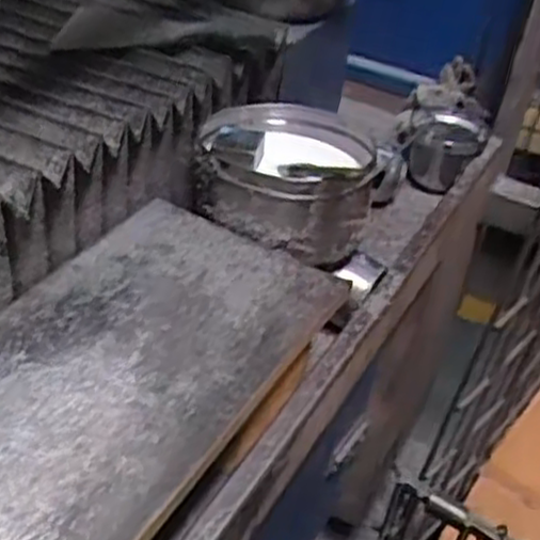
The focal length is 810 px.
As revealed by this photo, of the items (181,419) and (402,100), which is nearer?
(181,419)

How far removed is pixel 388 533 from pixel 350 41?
59.7 cm

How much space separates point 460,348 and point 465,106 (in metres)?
0.492

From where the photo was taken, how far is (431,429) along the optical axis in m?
1.399

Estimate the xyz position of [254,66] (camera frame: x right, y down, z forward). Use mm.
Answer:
(-14, -187, 744)

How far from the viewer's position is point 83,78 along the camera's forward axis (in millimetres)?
662

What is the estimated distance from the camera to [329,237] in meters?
0.667

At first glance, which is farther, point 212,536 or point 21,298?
point 21,298

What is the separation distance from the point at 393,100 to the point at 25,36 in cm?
56.6

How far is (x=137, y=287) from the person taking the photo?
597 millimetres

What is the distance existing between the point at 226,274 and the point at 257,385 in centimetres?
12.3

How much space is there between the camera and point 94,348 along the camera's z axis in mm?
540

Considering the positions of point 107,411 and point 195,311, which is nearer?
point 107,411

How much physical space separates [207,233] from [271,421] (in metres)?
0.170

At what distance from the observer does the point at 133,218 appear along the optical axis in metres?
0.656

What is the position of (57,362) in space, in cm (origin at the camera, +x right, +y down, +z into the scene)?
(-13.9, 6.0, 52.4)

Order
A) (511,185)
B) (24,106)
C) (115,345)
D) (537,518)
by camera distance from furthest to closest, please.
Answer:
(511,185) > (537,518) > (24,106) > (115,345)

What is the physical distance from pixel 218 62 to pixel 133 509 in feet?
1.343

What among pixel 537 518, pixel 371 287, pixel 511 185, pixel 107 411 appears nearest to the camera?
pixel 107 411

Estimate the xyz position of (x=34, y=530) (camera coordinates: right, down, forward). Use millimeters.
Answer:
(-124, 138, 425)

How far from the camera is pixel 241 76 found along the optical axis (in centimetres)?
73.6

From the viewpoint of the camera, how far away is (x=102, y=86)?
2.164 ft

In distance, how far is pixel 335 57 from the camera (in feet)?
3.522
